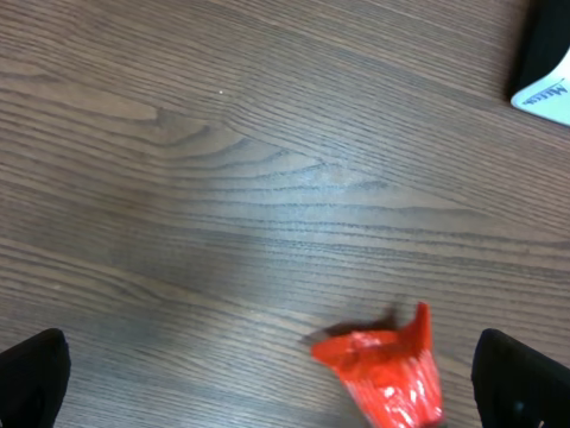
nearest to cam (point (181,200)|point (488,315)) ... point (181,200)
estimated depth of point (318,193) ... 30.8 centimetres
camera-to-point (498,65) distance ... 33.6 centimetres
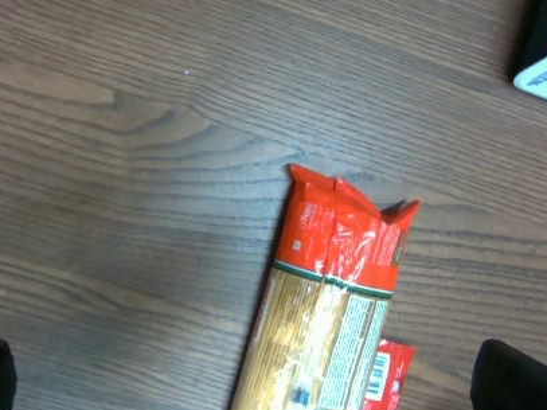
nearest to cam (point (174,366)|point (539,273)) ... point (174,366)
estimated depth of point (11,223) ... 26.8 centimetres
camera-to-point (300,195) distance ... 29.0 centimetres
